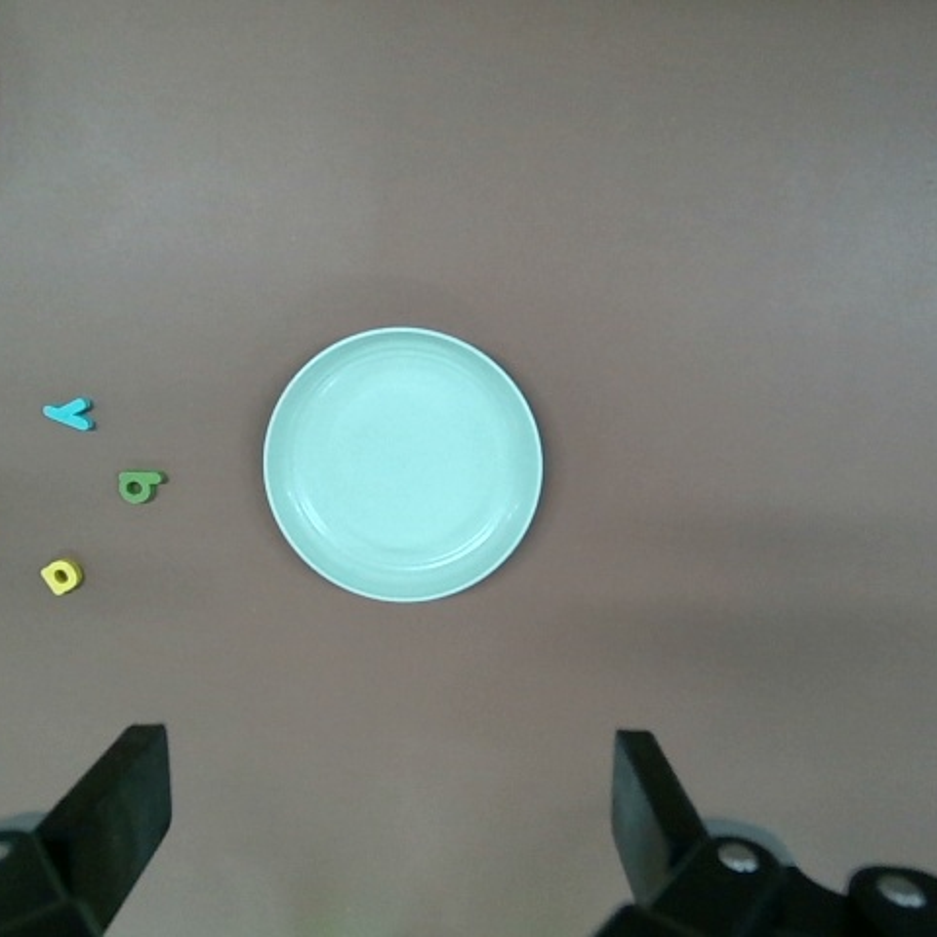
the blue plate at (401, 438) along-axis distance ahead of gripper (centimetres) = 39.5
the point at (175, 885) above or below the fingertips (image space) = below
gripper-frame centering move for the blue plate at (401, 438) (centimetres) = 2.0 to the left, then 3.9 up
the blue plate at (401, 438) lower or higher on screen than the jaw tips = higher
